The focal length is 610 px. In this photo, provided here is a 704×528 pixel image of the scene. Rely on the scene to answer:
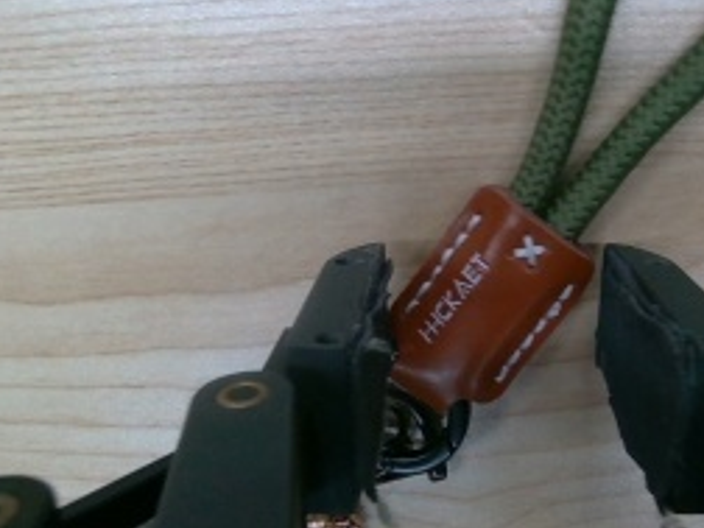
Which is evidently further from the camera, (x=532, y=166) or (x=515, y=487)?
(x=515, y=487)

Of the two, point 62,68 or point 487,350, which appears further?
point 62,68

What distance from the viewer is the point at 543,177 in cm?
8.3

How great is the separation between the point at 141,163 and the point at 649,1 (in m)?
0.09

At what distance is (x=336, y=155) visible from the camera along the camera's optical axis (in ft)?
0.36

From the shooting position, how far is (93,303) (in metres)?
0.13

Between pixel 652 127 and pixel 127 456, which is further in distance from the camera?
pixel 127 456

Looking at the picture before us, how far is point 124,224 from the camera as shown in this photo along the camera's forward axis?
0.12 m

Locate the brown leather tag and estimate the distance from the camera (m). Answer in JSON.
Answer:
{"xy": [490, 305], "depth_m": 0.082}

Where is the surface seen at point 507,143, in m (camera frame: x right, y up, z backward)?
(0.027, 0.021, -0.102)

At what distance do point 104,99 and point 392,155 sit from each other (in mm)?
53

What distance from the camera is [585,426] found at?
0.378 ft

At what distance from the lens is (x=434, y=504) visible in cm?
12.8

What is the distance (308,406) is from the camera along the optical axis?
0.07 metres

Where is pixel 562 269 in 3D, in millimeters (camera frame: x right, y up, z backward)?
(28, -1, -79)

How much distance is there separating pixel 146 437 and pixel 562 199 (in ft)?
0.34

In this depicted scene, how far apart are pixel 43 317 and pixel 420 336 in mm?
85

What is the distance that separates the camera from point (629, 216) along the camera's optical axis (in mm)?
101
